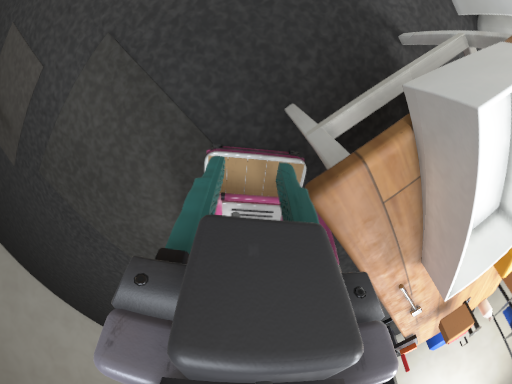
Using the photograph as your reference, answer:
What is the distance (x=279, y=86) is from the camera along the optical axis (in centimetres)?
99.6

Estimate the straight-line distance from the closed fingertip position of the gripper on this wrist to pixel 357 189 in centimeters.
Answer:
22.8

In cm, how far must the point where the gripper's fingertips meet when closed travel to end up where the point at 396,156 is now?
26.2

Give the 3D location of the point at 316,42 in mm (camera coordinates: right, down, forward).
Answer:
(300, -742, 868)

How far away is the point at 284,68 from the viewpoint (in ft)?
3.103

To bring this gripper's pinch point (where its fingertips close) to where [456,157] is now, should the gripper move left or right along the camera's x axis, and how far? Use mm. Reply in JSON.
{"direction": "right", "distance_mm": 252}

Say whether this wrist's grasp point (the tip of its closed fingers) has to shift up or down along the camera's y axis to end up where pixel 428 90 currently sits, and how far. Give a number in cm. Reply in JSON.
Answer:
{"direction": "up", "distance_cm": 10.5}

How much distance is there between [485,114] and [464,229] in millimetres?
243

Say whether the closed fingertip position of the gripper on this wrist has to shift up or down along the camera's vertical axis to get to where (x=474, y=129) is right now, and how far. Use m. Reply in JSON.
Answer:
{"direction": "up", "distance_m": 0.045}

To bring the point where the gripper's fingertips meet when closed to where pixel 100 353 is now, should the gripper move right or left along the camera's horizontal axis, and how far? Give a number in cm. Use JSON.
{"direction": "left", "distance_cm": 3.3}

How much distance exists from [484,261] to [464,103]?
1.628ft

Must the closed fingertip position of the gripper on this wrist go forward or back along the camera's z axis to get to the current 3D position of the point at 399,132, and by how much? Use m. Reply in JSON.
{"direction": "forward", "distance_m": 0.114}

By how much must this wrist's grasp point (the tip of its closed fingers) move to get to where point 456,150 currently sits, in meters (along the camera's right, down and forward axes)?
(0.246, -0.032, 0.011)

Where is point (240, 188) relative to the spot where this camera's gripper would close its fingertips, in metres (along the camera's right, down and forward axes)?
(-0.073, 0.001, 0.905)

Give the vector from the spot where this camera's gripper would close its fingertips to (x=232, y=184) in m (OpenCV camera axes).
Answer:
(-0.112, -0.019, 0.891)

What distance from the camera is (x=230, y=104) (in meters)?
1.041

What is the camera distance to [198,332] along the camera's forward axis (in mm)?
26

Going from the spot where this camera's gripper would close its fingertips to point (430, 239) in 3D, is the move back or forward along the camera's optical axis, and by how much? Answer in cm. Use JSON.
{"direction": "forward", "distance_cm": 18.4}

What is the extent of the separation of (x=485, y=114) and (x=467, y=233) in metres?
0.248

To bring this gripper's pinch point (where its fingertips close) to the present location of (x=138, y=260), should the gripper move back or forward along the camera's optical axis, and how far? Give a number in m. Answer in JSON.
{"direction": "back", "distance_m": 0.108}
